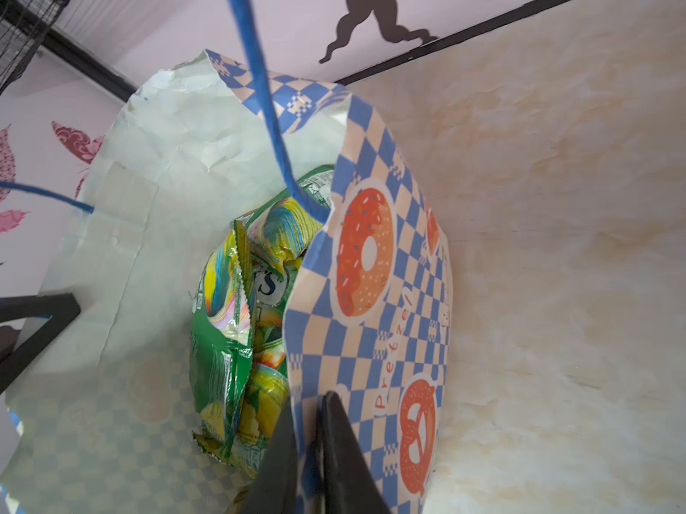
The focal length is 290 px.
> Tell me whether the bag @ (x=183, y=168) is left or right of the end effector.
Left
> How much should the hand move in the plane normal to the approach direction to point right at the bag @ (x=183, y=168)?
Left 0.116 metres / up 0.032 metres
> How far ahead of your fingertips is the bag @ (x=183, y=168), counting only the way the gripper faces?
~0.195 metres
